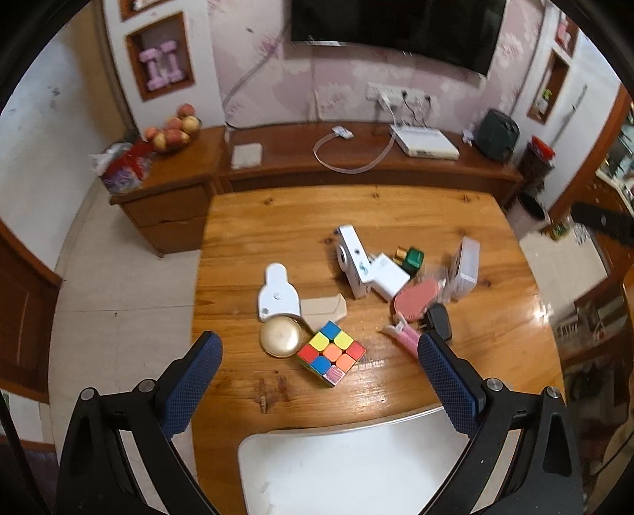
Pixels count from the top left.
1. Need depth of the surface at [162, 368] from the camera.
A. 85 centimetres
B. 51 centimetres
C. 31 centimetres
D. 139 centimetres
A. 85 centimetres
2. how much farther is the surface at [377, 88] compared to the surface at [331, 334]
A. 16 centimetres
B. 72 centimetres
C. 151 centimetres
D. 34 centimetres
B. 72 centimetres
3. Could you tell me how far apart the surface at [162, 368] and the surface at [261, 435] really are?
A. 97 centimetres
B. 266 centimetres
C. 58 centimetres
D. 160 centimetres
A. 97 centimetres
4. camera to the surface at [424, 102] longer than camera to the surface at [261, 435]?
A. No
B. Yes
B. Yes
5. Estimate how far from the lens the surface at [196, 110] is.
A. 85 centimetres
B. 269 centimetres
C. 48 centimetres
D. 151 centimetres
A. 85 centimetres
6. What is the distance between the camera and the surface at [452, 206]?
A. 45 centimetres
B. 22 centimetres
A. 45 centimetres
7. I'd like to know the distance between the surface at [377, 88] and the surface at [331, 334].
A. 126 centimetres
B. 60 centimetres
A. 126 centimetres
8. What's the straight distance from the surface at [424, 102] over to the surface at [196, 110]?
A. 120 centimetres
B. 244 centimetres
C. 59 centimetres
A. 120 centimetres
